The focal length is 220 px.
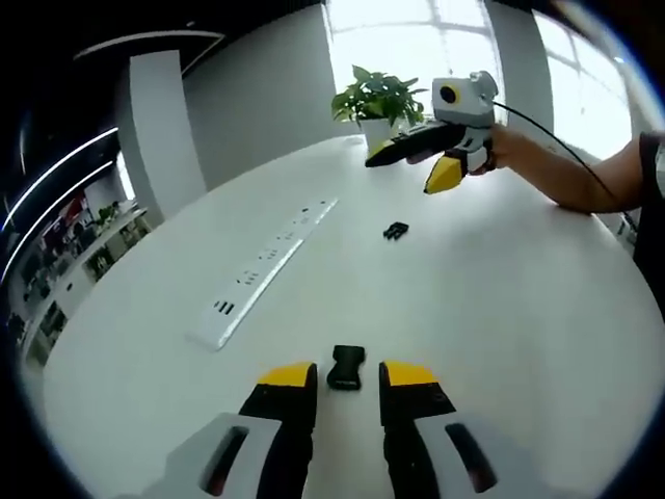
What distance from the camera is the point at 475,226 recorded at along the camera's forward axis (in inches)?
9.35

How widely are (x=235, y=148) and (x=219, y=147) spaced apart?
210mm

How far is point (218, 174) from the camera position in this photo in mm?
2364

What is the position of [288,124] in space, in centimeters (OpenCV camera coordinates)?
(-60.4, -152.9, 205.4)

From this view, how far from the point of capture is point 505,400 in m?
0.08

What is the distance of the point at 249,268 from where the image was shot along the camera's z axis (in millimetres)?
230

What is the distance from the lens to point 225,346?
148 millimetres

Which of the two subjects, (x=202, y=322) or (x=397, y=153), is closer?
(x=202, y=322)

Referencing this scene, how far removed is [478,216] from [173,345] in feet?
1.26

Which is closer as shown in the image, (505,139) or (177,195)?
(505,139)

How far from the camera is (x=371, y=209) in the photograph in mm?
307

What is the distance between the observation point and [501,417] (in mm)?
76

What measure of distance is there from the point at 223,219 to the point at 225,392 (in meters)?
0.35

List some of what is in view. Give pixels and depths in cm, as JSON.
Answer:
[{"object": "table", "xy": [520, 313], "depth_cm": 12.9}, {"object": "socket", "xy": [257, 268], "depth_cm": 22.8}]

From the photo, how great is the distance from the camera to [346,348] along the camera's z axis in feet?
0.42

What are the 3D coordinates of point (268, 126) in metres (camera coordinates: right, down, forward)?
(-0.855, -1.564, 2.094)

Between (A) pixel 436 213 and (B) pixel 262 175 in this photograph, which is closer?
(A) pixel 436 213

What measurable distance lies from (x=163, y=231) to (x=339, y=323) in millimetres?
562
